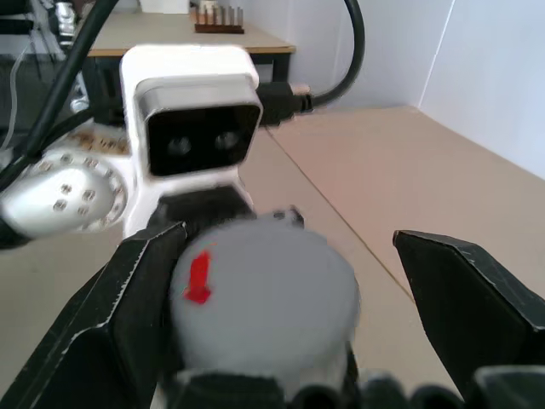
which nearer point (133,108) vs point (155,177) = Point (133,108).
point (154,357) depth = 68 mm.
farthest of point (196,304) and point (169,117) = Point (169,117).
distance camera to point (446,257) = 76 mm.
point (336,299) camera distance = 79 mm.
